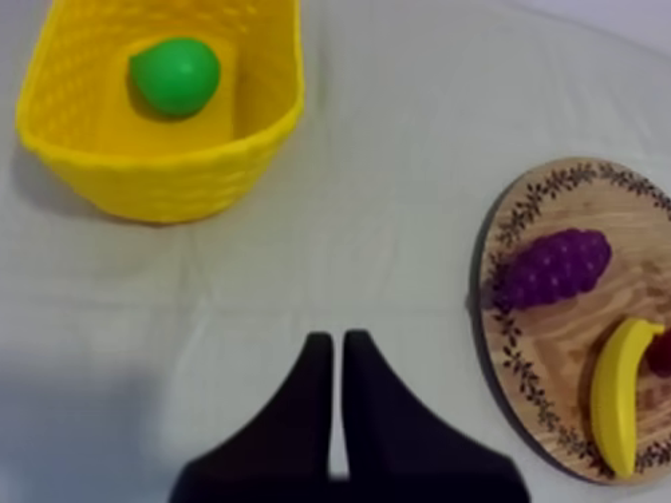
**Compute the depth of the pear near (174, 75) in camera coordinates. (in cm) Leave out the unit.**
38.2

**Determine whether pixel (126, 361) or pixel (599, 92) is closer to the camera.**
pixel (126, 361)

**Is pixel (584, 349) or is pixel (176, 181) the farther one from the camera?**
pixel (584, 349)

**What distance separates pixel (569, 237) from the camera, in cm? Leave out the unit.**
39.3

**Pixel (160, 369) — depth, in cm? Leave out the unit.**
36.0

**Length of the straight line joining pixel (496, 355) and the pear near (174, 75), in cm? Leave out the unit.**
34.1

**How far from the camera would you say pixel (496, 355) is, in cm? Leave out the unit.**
39.8

